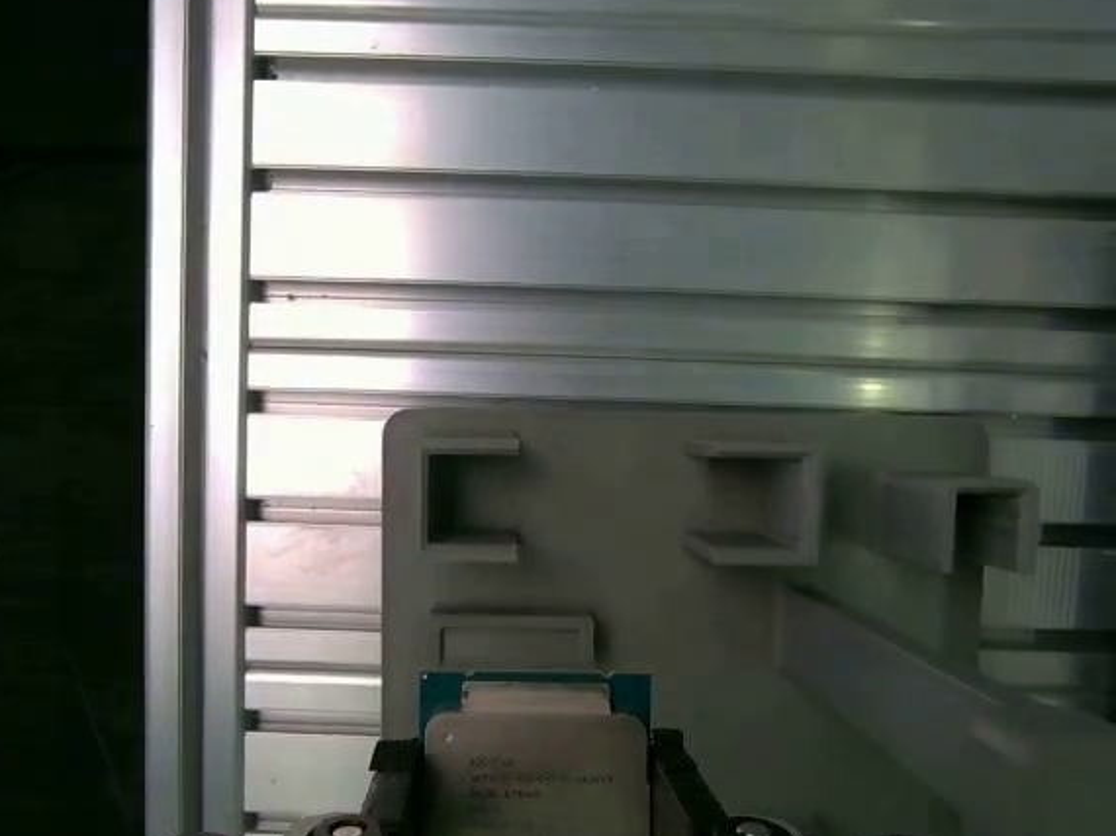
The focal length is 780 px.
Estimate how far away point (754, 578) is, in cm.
28.0
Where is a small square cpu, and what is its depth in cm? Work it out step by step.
Pixel: (535, 758)
Endpoints: (427, 794), (649, 794)
Apparent size = 649 - 427 = 222 px
True size ~ 4.2 cm
Depth = focal length * true size / apparent size = 780 * 4.2 / 222 = 14.8 cm
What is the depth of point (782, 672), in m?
0.281
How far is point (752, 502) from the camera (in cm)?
27.8
